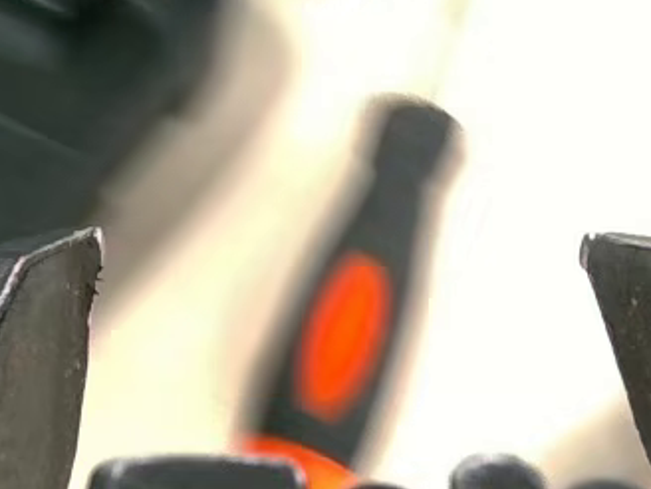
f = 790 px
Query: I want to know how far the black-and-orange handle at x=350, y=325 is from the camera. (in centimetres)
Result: 15 cm
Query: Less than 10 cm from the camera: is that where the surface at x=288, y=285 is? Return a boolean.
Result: False
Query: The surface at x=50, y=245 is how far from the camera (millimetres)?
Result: 83 mm
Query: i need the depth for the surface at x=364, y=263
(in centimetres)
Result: 16 cm
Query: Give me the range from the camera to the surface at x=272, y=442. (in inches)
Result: 5 in
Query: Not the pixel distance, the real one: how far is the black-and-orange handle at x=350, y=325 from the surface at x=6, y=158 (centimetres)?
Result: 7 cm
